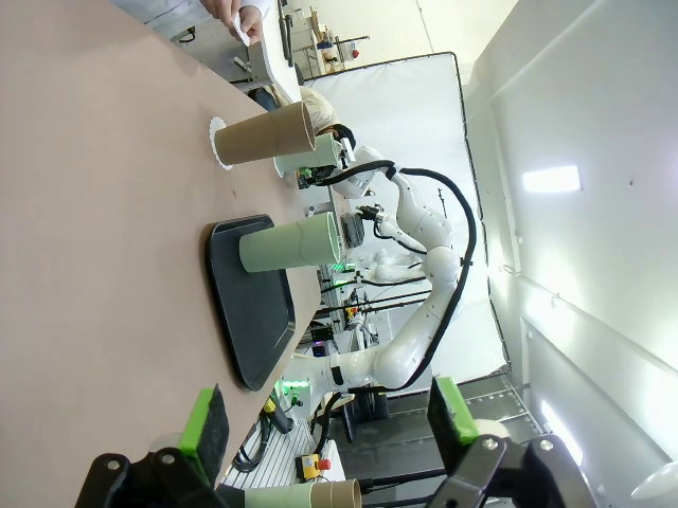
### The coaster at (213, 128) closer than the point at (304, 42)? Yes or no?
yes

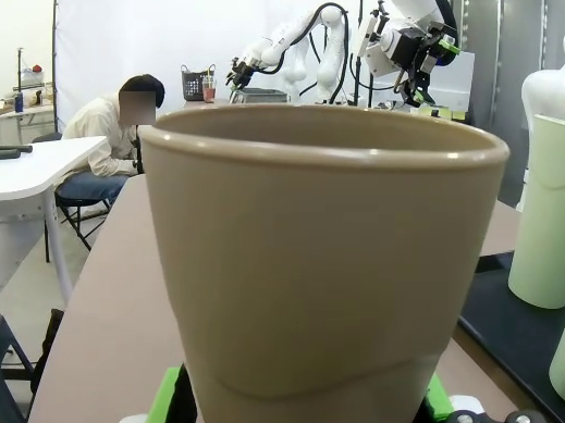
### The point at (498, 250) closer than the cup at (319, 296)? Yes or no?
no

